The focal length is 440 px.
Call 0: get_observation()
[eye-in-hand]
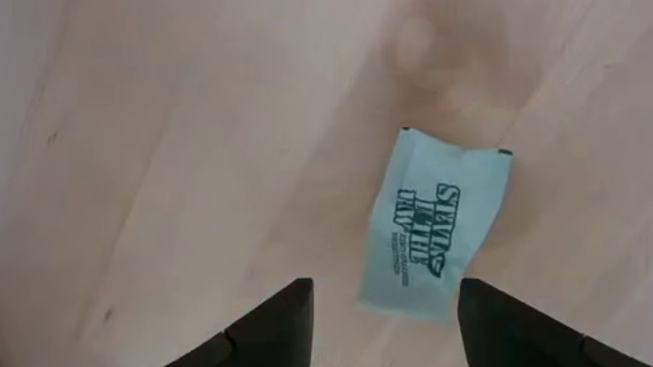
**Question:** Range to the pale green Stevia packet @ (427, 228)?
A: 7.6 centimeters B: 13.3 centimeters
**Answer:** B

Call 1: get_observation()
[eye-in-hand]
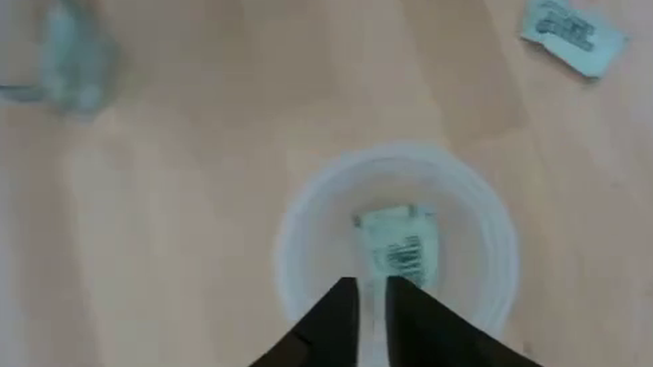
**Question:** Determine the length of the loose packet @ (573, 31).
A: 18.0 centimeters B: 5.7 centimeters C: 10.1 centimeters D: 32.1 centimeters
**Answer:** B

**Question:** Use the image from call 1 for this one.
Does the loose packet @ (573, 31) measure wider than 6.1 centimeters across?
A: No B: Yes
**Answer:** A

